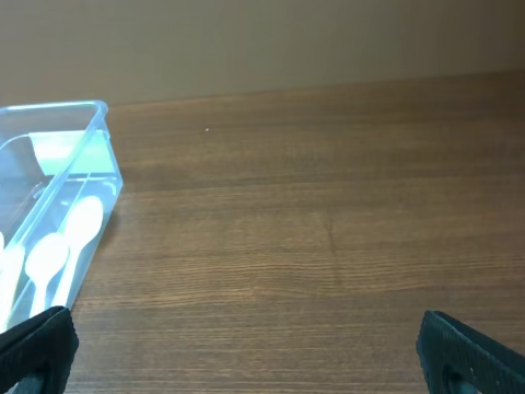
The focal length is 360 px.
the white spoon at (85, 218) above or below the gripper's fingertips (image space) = above
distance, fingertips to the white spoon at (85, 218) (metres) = 0.309
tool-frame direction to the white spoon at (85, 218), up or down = down
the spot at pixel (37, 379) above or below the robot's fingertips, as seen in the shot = below
